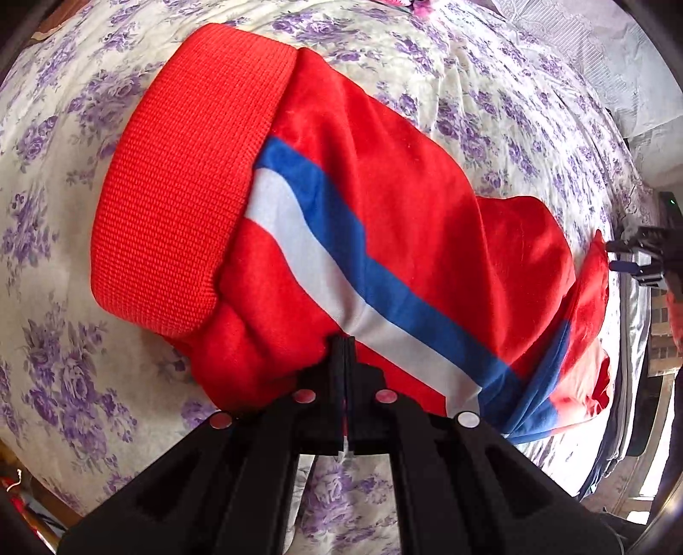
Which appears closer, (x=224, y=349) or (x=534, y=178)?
(x=224, y=349)

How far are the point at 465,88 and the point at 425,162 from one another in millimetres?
186

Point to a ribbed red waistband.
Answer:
(187, 179)

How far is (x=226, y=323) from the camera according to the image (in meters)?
0.072

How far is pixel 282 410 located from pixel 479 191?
0.193m

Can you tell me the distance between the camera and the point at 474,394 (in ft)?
0.437

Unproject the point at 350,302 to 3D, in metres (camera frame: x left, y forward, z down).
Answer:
(-0.004, 0.104, 0.009)

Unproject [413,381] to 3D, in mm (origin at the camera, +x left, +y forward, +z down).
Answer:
(-39, 125, 52)

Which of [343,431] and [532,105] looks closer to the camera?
[343,431]

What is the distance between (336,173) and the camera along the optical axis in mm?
86

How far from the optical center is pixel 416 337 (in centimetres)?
12.6

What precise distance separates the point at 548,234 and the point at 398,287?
0.141 metres

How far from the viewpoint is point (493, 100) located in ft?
0.703

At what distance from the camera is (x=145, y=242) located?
51 mm

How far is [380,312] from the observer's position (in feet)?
0.386

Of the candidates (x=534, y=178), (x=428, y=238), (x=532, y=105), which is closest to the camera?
(x=428, y=238)

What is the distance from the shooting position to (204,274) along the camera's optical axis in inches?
2.62

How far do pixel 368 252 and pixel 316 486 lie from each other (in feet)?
0.377

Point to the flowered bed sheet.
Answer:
(51,341)
